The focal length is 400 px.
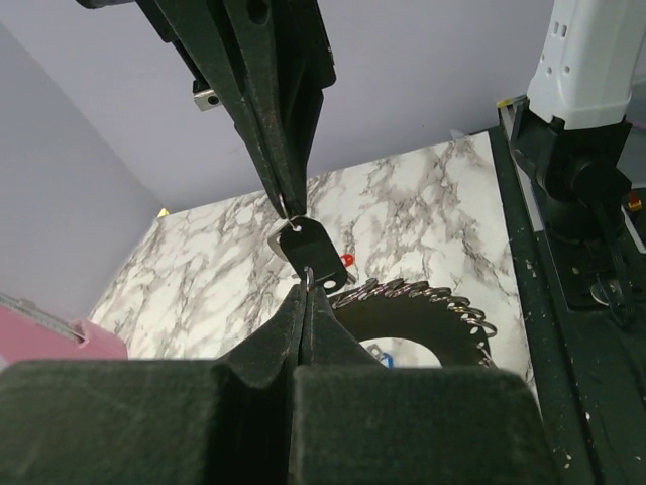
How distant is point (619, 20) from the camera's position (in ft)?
0.868

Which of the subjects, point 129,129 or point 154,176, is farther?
point 154,176

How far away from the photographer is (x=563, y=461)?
0.291 m

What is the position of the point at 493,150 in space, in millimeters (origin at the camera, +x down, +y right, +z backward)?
(-143, 246, -579)

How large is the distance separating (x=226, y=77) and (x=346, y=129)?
58.3cm

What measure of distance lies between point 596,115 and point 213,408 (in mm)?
363

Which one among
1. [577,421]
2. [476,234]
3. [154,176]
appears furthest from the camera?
[154,176]

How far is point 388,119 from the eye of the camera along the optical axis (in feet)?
2.267

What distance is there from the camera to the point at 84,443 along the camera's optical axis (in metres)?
0.030

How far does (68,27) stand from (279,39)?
2.294 feet

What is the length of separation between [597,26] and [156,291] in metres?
0.671

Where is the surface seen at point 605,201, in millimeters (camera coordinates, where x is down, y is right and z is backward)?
(-40, 245, -343)

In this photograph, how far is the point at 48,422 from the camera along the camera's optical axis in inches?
1.20

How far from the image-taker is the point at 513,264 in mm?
430

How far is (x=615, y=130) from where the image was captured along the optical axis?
0.311 m

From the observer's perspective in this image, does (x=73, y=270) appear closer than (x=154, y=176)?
Yes

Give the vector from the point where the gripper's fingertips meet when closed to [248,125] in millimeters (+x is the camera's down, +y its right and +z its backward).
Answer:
(-69, -26, -15)

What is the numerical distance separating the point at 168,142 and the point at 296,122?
702 mm

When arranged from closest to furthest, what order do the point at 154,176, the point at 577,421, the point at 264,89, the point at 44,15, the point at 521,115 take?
the point at 264,89 < the point at 577,421 < the point at 521,115 < the point at 44,15 < the point at 154,176

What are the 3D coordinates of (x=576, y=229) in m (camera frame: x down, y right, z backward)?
(-0.017, 0.249, -0.388)

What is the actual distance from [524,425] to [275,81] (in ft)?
0.514

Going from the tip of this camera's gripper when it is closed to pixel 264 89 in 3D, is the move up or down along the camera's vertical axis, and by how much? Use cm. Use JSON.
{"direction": "up", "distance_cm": 8.3}

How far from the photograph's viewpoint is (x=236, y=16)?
151mm

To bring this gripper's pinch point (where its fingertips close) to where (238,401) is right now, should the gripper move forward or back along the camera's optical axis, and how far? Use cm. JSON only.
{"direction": "back", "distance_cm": 10.6}

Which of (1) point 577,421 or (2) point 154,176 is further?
(2) point 154,176

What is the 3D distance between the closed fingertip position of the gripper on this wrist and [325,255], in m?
0.038

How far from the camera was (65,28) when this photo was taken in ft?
2.179
